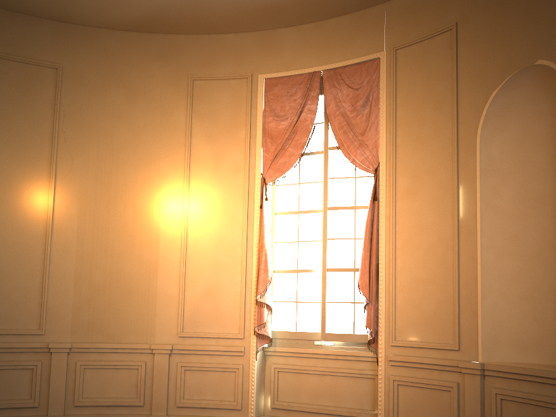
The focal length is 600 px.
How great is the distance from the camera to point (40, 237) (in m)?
6.13

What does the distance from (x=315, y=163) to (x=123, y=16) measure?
251 centimetres

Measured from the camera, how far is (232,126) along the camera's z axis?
6.50m

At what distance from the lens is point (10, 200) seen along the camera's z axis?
19.9ft

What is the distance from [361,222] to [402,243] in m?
0.64

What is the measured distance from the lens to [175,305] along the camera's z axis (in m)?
6.24

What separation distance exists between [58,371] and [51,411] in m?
0.40

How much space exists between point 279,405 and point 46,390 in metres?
2.33

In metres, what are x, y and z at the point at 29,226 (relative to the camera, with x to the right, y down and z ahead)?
(-2.52, 0.19, 6.11)

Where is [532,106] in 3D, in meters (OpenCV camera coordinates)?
(2.06, -0.82, 4.88)

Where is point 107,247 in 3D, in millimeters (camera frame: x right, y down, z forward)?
(-1790, 413, 6292)

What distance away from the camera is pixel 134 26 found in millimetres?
6616

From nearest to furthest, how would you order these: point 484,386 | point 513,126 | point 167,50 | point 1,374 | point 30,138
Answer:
point 484,386 < point 513,126 < point 1,374 < point 30,138 < point 167,50

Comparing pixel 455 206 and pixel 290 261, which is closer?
pixel 455 206

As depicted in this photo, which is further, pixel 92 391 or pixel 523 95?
pixel 92 391

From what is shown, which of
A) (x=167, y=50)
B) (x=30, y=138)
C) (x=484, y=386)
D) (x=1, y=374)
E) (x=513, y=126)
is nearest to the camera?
(x=484, y=386)

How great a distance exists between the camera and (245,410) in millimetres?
5936

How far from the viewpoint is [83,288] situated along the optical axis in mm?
6173

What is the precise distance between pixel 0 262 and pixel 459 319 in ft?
14.4

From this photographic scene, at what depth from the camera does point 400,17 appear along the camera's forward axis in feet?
19.0

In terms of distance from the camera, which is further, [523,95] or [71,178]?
[71,178]

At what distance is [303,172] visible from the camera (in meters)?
6.39

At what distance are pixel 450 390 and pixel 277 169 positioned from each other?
278 centimetres
